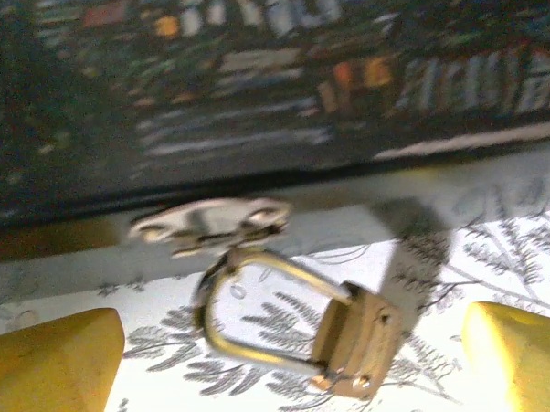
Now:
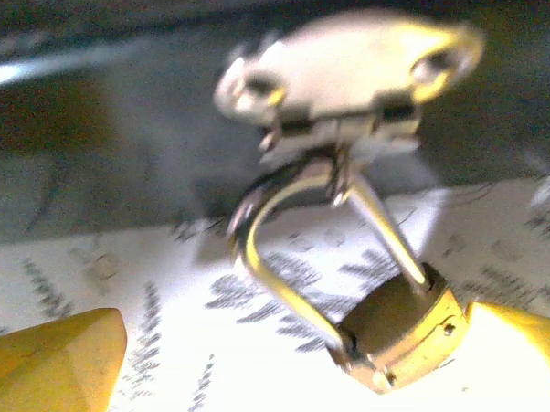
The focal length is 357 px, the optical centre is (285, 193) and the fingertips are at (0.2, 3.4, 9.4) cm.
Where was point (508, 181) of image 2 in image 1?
[378, 242]
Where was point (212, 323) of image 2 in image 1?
[126, 372]
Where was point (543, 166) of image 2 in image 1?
[399, 234]
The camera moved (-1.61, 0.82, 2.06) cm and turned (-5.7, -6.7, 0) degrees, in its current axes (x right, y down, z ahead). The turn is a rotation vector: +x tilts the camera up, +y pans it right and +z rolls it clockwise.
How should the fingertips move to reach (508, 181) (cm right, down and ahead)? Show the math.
Same point in image 1: (378, 242)
Lens distortion: small
Without the rotation = (378, 242) rotated by (5.7, 6.7, 0) degrees = (423, 207)
Shift in x = 423 - 508 = -85 px
Pixels from centre = 423 - 285 = 138 px
Depth = (focal length × move right - pixels from centre × move ahead) / shift = (357 × (-1.61) - 138 × 2.06) / (-85) = (-574.77 - 284.28) / (-85) = -859.05 / (-85) = 10.1 cm
Right of the camera = (x - centre x) × depth / focal length = (508 - 285) × 10.1 / 357 = 6.3 cm
Down from the camera = (y - centre y) × depth / focal length = (181 - 193) × 10.1 / 357 = -0.3 cm
From the fingertips = (right, down, depth) - fingertips = (6.3, -0.3, 10.1) - (0.2, 3.4, 9.4) = (6.1, -3.7, 0.7) cm
Between the fingers? no
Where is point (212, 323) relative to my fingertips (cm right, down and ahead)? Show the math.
Same point in image 1: (126, 372)
Lens distortion: small
Without the rotation = (126, 372) rotated by (5.7, 6.7, 0) degrees = (179, 323)
Shift in x = 179 - 212 = -33 px
Pixels from centre = 179 - 285 = -106 px
Depth = (focal length × move right - pixels from centre × move ahead) / shift = (357 × (-1.61) - (-106) × 2.06) / (-33) = (-574.77 - (-218.36)) / (-33) = -356.41 / (-33) = 10.8 cm
Right of the camera = (x - centre x) × depth / focal length = (212 - 285) × 10.8 / 357 = -2.2 cm
Down from the camera = (y - centre y) × depth / focal length = (323 - 193) × 10.8 / 357 = 3.9 cm
From the fingertips = (right, down, depth) - fingertips = (-2.2, 3.9, 10.8) - (0.2, 3.4, 9.4) = (-2.4, 0.5, 1.4) cm
Between the fingers? maybe
